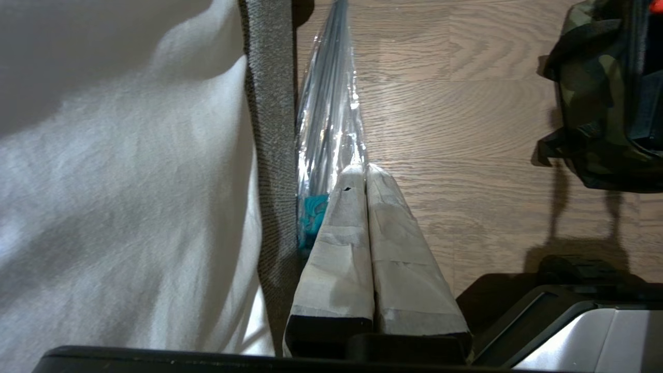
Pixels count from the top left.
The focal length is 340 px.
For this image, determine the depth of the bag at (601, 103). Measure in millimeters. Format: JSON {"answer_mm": 463}
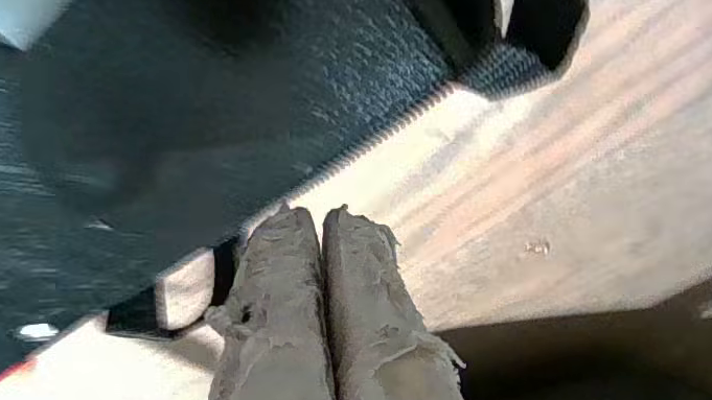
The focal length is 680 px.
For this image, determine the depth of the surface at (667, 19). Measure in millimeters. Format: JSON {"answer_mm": 356}
